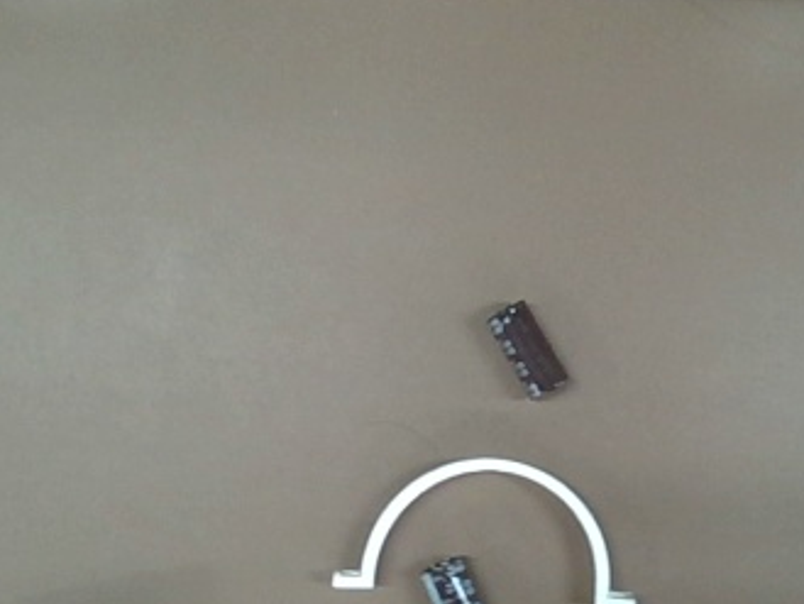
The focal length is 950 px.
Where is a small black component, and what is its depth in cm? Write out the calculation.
Location: (511, 326)
Endpoints: (504, 308), (550, 391)
Apparent span = √((550 - 504)² + (391 - 308)²) = 95 px
Real span ≈ 6.2 cm
Depth = focal length · real span / apparent span = 950 · 6.2 / 95 = 62.0 cm
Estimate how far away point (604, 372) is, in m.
0.648
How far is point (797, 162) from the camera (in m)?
0.659
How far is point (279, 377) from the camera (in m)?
0.635
